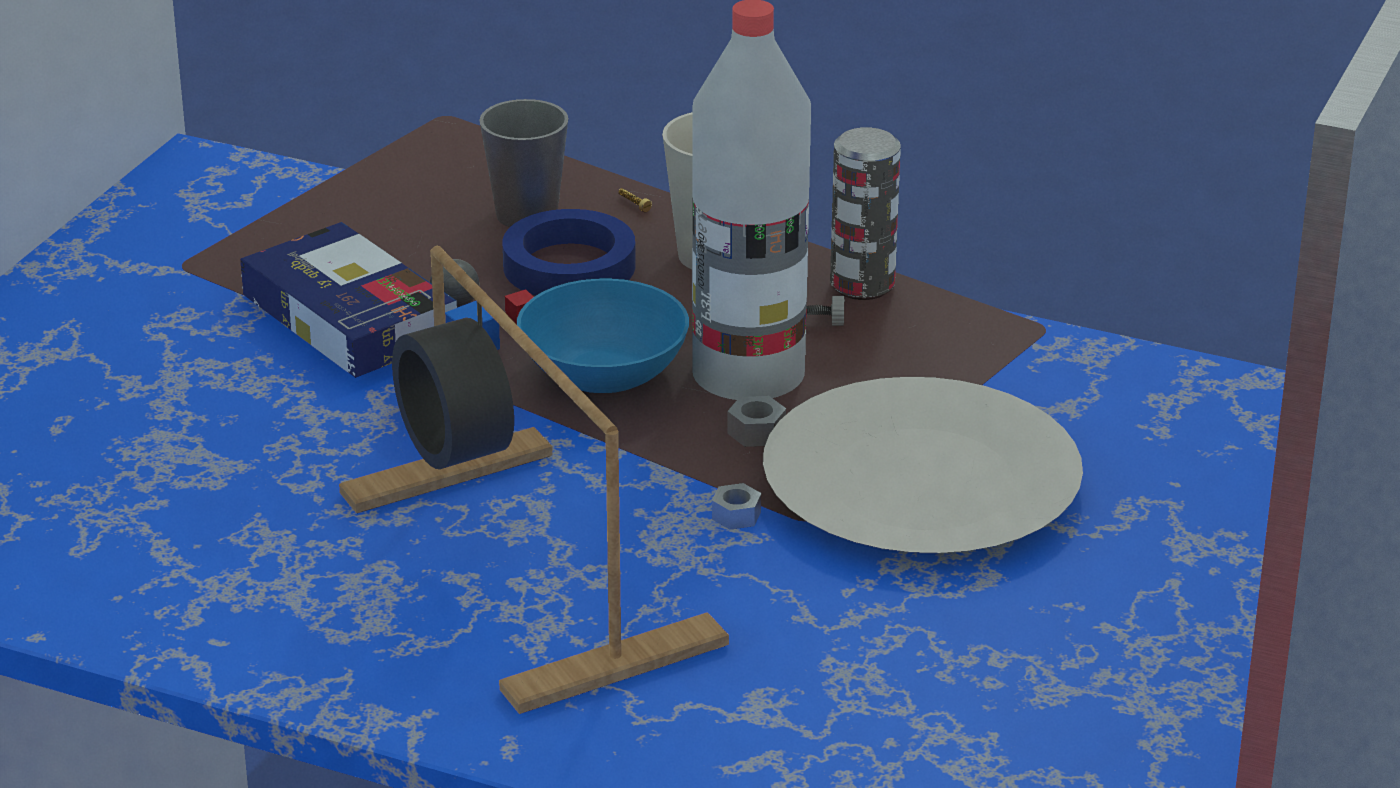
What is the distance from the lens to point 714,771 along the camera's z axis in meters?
2.031

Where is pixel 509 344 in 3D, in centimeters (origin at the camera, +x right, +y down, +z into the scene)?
(-15.1, -3.9, 248.0)

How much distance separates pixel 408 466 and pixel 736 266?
0.943ft

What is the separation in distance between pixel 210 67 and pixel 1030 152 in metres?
1.218

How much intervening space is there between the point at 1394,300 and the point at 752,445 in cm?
67.1

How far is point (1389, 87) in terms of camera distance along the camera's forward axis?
5.275ft

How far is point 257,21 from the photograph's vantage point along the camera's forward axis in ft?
15.614

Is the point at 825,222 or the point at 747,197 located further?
the point at 825,222

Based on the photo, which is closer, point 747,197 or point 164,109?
point 747,197

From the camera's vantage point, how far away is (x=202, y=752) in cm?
308.9

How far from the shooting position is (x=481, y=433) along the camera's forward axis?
7.096 feet

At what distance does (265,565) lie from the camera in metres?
2.225

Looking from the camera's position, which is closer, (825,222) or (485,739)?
(485,739)

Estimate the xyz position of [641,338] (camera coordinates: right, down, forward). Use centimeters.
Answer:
(-4.6, -4.4, 246.7)

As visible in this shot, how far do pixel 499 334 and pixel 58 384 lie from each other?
0.344 metres

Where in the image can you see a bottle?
(750,216)

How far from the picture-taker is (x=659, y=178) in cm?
433.6

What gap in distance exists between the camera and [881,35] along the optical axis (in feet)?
15.496
